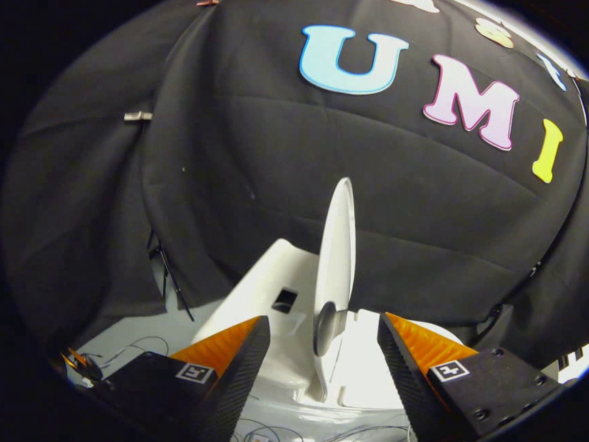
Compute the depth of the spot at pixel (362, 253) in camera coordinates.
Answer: About 0.724 m from the camera.
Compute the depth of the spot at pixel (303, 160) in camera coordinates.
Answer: About 0.634 m from the camera.
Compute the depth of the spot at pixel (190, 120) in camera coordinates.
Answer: About 0.642 m from the camera.
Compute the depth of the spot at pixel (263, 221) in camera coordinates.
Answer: About 0.753 m from the camera.
